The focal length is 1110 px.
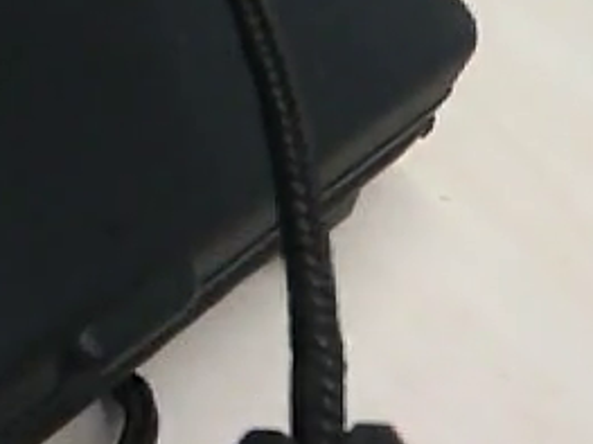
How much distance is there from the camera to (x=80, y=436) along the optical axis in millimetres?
226

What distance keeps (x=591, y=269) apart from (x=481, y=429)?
8.0 cm

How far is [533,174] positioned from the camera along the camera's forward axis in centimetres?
34.8

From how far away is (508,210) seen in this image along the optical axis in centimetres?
33.2

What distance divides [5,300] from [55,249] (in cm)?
1.3

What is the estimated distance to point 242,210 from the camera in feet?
0.673

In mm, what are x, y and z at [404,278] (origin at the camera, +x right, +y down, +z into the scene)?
(29, 15, 296)

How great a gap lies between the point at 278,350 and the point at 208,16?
0.081 m

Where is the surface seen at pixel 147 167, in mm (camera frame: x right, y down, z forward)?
(-26, -10, 196)

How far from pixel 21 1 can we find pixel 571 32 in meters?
0.255

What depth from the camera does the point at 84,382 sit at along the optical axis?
17.9 centimetres

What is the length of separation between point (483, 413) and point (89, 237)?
5.34 inches

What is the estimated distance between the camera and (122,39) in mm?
212

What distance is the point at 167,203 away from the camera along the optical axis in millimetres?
194

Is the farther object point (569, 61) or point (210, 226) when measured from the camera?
point (569, 61)

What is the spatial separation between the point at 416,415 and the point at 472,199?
0.083m

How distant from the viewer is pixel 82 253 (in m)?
0.179

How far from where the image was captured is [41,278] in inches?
6.80

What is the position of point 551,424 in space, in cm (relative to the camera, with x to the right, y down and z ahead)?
(6.6, 5.3, 28.9)
